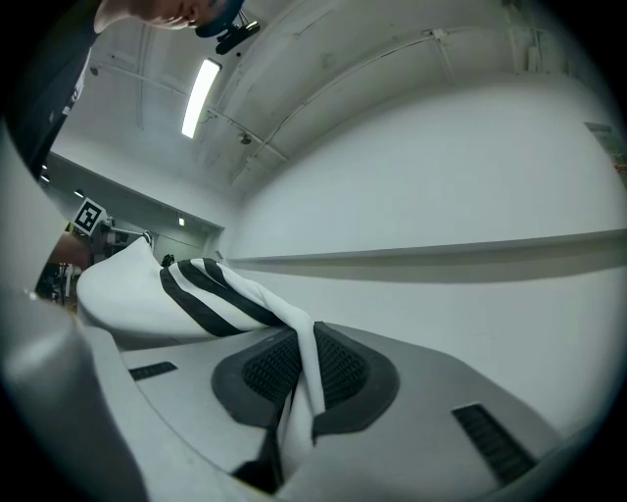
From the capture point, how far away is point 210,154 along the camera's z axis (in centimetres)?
223.9

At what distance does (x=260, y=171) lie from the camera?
2.44 m

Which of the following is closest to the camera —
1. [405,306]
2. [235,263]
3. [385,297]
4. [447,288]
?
[447,288]

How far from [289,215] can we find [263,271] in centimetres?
82.7

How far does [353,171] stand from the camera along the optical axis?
42.89 inches

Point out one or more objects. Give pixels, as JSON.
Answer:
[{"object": "garment", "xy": [212, 294]}]

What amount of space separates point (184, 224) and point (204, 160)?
14.457 ft

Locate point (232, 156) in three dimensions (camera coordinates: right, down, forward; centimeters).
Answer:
(-151.6, -175.2, 232.0)

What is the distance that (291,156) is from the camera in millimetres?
2022

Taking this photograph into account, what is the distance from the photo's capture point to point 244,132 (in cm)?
155.8

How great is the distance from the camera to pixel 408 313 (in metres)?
0.69

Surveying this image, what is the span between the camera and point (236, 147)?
6.906ft

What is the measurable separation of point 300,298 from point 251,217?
1.74 meters

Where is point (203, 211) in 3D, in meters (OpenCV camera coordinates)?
(-2.244, -0.779, 2.573)

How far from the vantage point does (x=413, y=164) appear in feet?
2.47

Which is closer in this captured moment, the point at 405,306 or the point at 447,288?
the point at 447,288

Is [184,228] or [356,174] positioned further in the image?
[184,228]

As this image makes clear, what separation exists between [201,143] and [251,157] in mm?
1132
